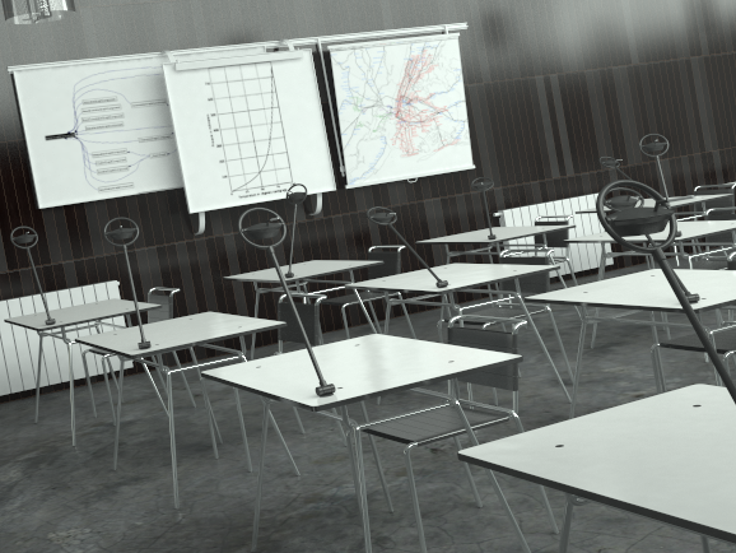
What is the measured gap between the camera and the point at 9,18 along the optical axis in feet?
17.9

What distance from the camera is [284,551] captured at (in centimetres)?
396

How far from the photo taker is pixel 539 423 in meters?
5.22

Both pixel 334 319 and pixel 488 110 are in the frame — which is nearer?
pixel 334 319

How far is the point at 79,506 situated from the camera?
190 inches

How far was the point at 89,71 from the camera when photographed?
25.4ft

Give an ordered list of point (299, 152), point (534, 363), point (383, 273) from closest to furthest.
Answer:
point (534, 363), point (383, 273), point (299, 152)

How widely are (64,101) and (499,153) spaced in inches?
146

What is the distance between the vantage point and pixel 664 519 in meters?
1.94

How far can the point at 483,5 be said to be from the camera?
9.44 meters

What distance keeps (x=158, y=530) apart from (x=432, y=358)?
1.48m

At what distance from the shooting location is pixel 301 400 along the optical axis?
10.4ft

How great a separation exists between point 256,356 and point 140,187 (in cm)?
146

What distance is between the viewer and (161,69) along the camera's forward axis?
800cm

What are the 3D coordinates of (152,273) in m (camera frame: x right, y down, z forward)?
(-1.55, -0.02, 8.02)

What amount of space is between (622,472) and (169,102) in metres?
6.15

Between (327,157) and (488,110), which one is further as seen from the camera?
(488,110)

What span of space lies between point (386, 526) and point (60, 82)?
473 cm

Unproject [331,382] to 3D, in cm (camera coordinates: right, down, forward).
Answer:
(-11, 31, 337)

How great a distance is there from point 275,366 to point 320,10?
5.45m

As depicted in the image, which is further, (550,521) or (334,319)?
(334,319)

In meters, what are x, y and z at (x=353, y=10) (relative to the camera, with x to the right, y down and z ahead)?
(-0.11, -2.09, 8.83)

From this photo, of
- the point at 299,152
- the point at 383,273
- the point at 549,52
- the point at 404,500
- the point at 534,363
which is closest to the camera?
the point at 404,500
